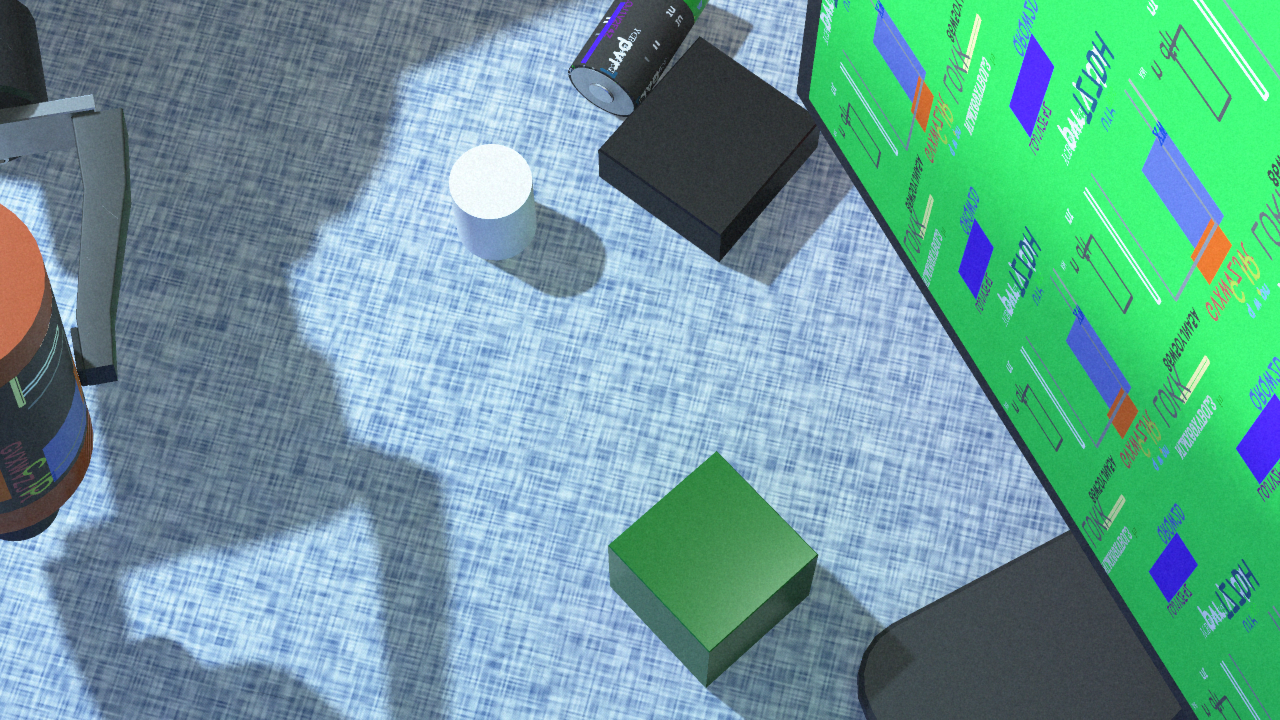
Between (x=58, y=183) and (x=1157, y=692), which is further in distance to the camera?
(x=58, y=183)

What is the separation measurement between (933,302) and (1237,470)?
0.204 meters

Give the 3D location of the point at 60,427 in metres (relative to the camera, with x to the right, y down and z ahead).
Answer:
(-0.182, 0.021, 0.735)

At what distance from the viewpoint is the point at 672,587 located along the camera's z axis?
835mm

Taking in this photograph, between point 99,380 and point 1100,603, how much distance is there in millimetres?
378

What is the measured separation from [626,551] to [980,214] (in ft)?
0.610

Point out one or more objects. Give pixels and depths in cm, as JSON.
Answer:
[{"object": "box", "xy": [708, 148], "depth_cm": 93.1}, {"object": "block", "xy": [711, 568], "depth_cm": 83.8}]

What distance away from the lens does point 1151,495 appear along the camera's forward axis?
28.46 inches

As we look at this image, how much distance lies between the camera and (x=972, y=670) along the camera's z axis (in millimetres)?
869

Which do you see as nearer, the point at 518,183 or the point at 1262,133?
the point at 1262,133

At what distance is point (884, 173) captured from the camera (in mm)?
822

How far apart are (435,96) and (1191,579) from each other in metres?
0.396

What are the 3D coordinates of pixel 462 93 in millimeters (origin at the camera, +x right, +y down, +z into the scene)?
(-74, -111, 969)

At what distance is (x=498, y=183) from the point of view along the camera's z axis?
910mm

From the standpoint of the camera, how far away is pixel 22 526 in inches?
30.22

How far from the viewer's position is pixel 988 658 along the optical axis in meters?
0.870

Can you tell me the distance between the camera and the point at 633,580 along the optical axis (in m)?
0.847
